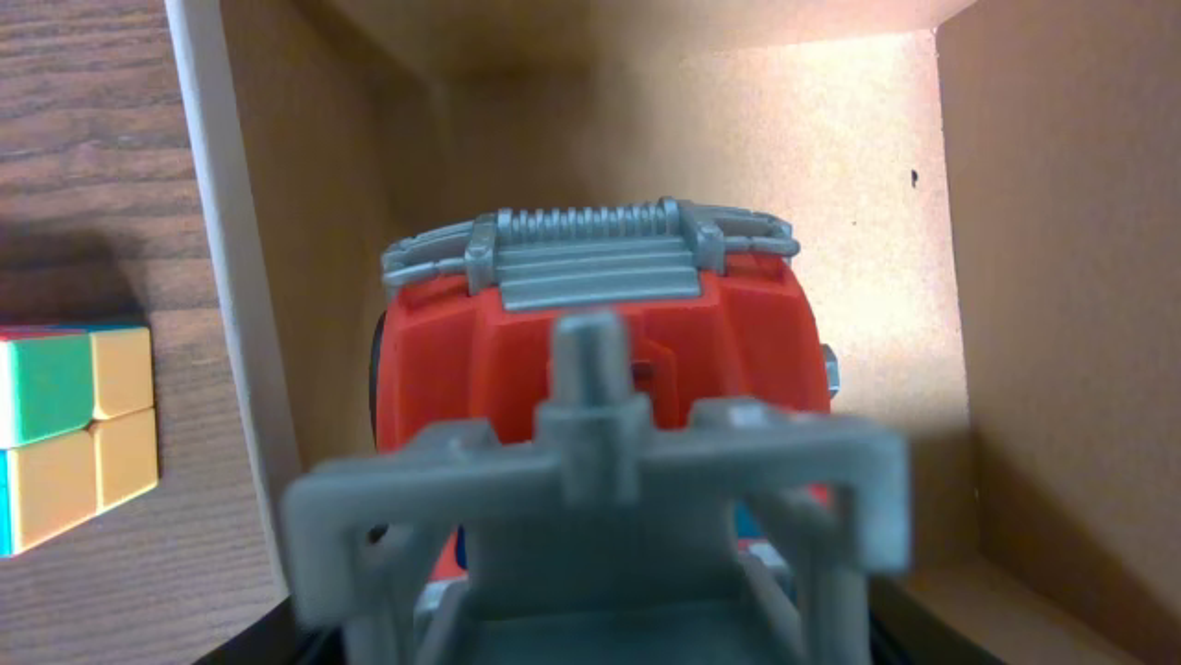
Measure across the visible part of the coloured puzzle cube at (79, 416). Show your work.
True size ≈ 5.0 cm
Edges: (79, 327), (79, 523)
Size in the image = 523 − 327 = 196 px
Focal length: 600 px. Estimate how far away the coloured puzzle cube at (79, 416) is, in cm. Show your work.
Distance = focal length × true size ÷ size in the image = 600 × 5.0 ÷ 196 = 15.3 cm
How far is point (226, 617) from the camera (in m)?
0.188
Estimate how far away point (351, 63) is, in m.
0.158
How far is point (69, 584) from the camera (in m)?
0.183
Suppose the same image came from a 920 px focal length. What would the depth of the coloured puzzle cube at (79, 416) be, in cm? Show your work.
Distance = focal length × true size ÷ size in the image = 920 × 5.0 ÷ 196 = 23.5 cm
